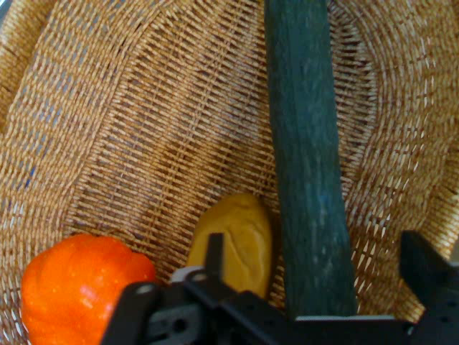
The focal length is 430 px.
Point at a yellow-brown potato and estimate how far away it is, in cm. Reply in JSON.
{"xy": [238, 215], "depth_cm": 24.1}
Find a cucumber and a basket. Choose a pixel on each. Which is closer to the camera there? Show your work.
Cucumber: at (316, 246), depth ≈ 20.7 cm
Basket: at (136, 118), depth ≈ 30.7 cm
Depths: 20.7 < 30.7
Answer: cucumber
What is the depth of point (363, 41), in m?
0.285
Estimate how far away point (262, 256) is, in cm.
23.4
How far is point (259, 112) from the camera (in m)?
0.297
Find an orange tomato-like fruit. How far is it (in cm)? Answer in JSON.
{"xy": [74, 283], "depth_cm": 23.0}
